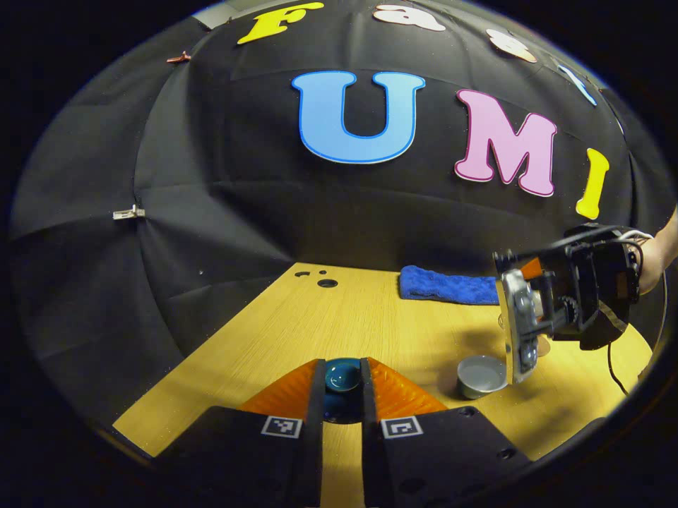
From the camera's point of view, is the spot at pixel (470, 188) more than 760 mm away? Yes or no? No
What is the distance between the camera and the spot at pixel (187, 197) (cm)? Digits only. 53
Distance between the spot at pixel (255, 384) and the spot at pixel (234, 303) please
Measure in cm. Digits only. 51
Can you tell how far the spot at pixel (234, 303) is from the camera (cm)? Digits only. 68
